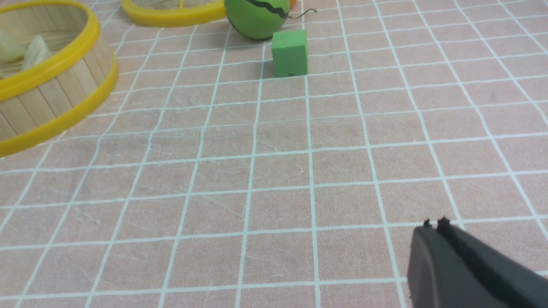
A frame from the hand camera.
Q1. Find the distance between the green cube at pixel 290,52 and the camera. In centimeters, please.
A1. 39.0 cm

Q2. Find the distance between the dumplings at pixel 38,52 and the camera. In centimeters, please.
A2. 40.9 cm

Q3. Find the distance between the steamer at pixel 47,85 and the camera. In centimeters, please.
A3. 35.9 cm

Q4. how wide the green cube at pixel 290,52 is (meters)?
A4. 0.035 m

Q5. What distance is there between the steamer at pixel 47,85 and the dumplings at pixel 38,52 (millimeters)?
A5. 77 mm

